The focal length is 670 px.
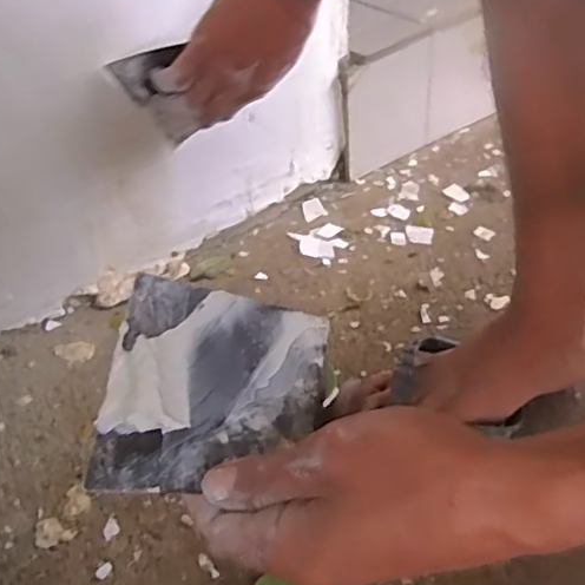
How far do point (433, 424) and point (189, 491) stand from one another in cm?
11.1

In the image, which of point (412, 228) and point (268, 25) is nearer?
point (268, 25)

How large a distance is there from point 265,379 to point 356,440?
6.8 cm

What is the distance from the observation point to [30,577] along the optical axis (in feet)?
1.406

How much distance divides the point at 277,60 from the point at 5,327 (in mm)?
328

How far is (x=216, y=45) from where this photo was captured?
480 mm

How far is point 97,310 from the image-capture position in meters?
0.620

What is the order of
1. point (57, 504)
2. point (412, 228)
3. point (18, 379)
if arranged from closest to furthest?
point (57, 504), point (18, 379), point (412, 228)

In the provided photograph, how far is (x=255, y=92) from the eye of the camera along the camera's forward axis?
0.524m

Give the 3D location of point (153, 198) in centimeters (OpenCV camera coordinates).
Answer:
(-12.6, -8.5, 61.1)

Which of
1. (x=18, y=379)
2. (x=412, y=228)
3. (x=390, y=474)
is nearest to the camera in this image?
(x=390, y=474)

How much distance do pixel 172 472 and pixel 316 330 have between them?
0.280 ft

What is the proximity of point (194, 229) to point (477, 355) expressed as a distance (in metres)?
0.316

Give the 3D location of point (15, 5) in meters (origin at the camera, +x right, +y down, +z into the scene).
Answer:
(-0.199, -0.207, 0.488)

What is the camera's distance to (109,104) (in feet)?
1.805

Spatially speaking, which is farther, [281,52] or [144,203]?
[144,203]

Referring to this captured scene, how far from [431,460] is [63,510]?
336 mm

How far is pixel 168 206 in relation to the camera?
624mm

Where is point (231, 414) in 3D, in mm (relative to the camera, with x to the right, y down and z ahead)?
(-26, 52, 285)

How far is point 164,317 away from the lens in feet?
1.016

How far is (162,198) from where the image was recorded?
61.5 cm

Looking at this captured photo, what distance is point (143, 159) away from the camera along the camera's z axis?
58.7cm
